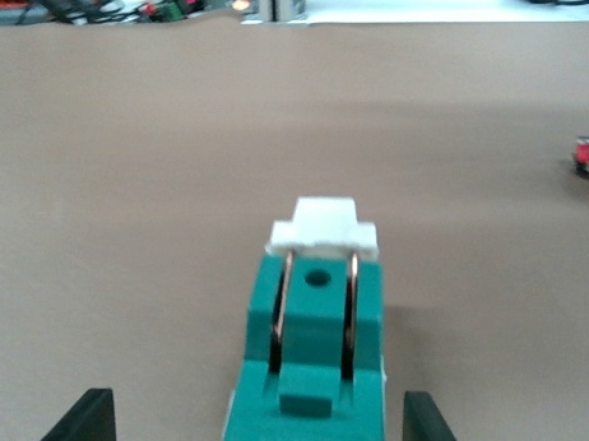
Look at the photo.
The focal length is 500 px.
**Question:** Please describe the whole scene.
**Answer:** A teal device with a white top piece and two copper-coloured metal strips stands over a plain brownish surface. Two dark gripper fingers show at the bottom edge. A small red and black item is cut off at the right, and some wires and other parts are visible along the top.

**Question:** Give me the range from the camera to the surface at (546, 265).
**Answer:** 23.8 centimetres

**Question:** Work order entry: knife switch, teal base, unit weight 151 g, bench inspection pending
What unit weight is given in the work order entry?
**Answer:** 151 g

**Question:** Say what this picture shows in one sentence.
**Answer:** A close view of a teal and white device with metal strips, seen between two dark gripper fingers above a plain tan-brown surface.

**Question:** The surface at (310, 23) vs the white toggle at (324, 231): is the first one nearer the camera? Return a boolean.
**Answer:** false

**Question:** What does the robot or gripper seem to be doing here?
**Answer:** It seems to be lining up to handle the teal and white device in front of it.

